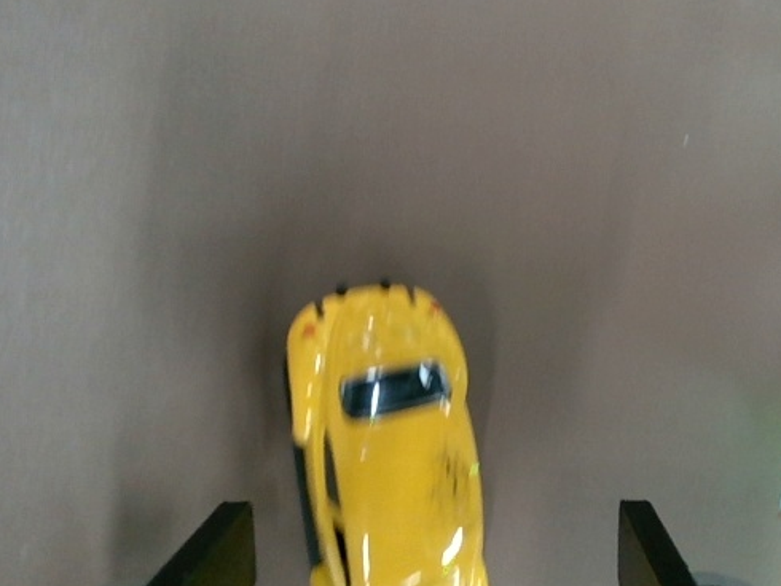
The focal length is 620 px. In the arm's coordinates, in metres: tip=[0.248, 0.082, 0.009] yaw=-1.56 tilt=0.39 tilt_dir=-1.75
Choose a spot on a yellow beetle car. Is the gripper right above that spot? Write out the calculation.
Yellow beetle car: at (388, 472)
Where the gripper would land: (437, 512)
Offset right in the image ~ -0.018 m
Offset up in the image ~ 0.022 m
Image right, in the arm's axes = (cos(yaw), sin(yaw)) = (cos(-1.56), sin(-1.56)) = (0.011, -1.000)
Image up, in the arm's axes = (-sin(yaw), cos(yaw)) = (1.000, 0.011)
Move = offset right * image right + offset up * image up = -0.018 * (0.011, -1.000) + 0.022 * (1.000, 0.011) = (0.022, 0.018) m
Goal = tip + move = (0.248, 0.082) + (0.022, 0.018) = (0.270, 0.100) m
Length of the move = sqrt(0.022**2 + 0.018**2) = 0.028 m
Lined up (within 0.02 m)? 0.028 >= 0.02, so no
